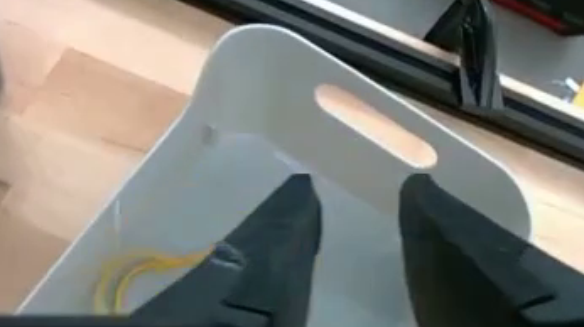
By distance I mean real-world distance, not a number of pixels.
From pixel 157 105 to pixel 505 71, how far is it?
1363 millimetres

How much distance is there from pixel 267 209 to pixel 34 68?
22.8 cm

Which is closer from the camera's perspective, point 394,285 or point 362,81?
point 362,81

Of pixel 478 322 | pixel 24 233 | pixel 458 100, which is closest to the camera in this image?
pixel 478 322

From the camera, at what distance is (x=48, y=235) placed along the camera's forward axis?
0.25 metres

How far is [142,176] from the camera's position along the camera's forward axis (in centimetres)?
21.3

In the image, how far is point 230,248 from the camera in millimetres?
75

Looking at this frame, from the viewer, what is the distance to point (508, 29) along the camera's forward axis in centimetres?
153.2

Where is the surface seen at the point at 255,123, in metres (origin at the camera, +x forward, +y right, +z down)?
(0.257, -0.017, -0.019)

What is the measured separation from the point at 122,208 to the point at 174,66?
0.324ft

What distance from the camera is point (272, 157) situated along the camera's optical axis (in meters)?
0.28

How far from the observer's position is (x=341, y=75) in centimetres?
21.8

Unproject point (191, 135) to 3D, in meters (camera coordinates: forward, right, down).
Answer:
(0.236, -0.043, -0.012)

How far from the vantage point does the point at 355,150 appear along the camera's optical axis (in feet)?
0.81

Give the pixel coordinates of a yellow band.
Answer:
(146, 263)

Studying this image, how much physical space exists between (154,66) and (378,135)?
123 mm

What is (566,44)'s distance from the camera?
1.56 metres
